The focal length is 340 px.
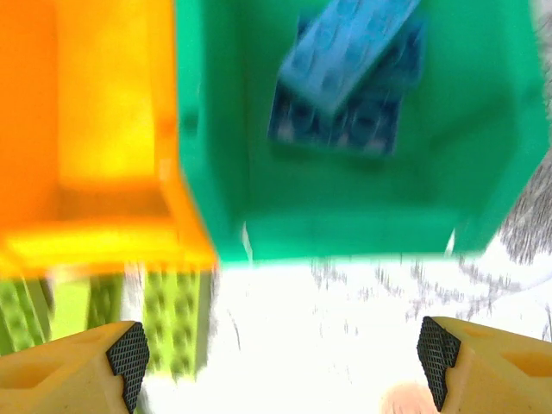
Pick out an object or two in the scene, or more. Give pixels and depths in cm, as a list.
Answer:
- green open-topped plastic bin (259, 172): 19.2 cm

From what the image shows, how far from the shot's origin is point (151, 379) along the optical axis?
0.197 metres

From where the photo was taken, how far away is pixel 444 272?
0.592ft

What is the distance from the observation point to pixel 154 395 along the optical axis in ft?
0.645

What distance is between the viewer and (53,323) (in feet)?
0.567

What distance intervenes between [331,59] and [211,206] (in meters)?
0.082

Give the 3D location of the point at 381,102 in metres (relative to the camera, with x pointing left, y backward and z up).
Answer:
(-0.051, -0.166, 0.052)

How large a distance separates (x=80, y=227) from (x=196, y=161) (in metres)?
0.085

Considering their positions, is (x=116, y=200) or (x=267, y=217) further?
(x=116, y=200)

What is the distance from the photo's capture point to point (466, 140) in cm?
13.5

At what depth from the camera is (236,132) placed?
0.167m

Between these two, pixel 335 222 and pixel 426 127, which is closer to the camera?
pixel 335 222

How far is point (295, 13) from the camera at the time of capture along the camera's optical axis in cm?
19.6

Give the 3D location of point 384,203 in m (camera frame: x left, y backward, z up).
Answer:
(-0.057, -0.183, 0.002)

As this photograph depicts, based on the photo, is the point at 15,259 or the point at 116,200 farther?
the point at 116,200

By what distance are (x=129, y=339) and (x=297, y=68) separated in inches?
4.81

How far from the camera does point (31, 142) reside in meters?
0.190

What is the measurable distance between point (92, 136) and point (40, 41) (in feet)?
0.202
